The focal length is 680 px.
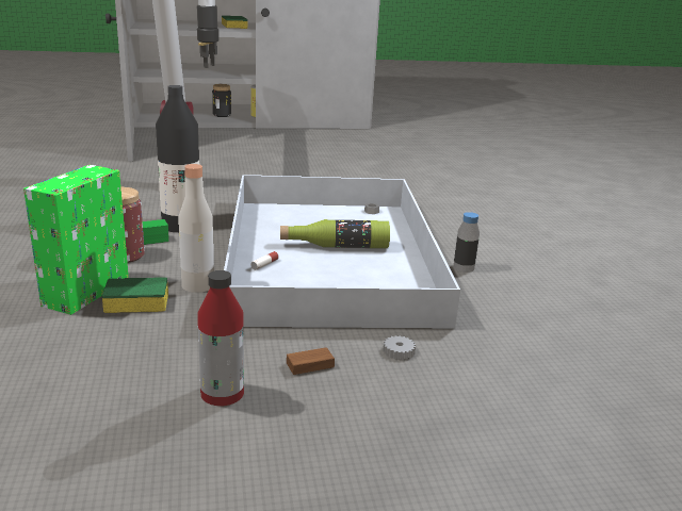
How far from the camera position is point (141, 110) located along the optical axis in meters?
2.477

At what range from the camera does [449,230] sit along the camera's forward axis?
1.597 metres

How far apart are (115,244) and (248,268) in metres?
0.258

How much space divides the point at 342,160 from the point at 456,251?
0.787m

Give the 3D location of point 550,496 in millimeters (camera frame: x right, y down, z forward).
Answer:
(252, 291, 821)

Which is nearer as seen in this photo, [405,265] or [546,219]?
[405,265]

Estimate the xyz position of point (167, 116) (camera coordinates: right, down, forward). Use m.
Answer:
(-0.358, -0.287, 1.409)

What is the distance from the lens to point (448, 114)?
276.0cm

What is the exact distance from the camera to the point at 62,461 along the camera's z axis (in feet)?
2.733

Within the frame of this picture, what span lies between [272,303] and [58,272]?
14.07 inches

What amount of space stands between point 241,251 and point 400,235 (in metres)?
0.365

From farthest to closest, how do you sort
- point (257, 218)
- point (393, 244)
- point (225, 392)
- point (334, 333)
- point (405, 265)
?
point (257, 218) > point (393, 244) > point (405, 265) > point (334, 333) > point (225, 392)

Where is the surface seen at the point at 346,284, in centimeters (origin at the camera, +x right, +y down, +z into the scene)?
(1.1, 5.6, 130.5)

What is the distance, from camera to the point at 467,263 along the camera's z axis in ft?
4.533

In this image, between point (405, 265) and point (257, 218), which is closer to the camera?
point (405, 265)

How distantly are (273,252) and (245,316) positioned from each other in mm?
262

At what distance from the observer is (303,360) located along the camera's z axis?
103.2 centimetres

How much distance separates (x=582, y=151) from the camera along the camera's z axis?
2.326m

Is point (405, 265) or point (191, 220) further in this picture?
point (405, 265)

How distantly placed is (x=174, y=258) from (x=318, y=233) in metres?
0.298

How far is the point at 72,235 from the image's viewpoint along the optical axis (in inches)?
44.07

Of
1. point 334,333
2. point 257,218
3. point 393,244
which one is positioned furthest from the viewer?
point 257,218

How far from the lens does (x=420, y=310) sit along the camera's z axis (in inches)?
45.66
